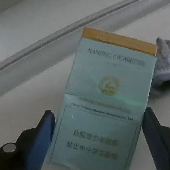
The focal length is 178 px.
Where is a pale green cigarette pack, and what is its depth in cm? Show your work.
Location: (104, 103)
Edges: (63, 94), (143, 115)
Span in pixels = sqrt((143 - 63)^2 + (115 - 94)^2) = 83 px
Real span ≈ 5.5 cm
Distance = focal length * real span / span in pixels = 178 * 5.5 / 83 = 11.8 cm
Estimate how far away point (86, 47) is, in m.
0.124
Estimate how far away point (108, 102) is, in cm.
11.5
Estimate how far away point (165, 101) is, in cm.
15.4
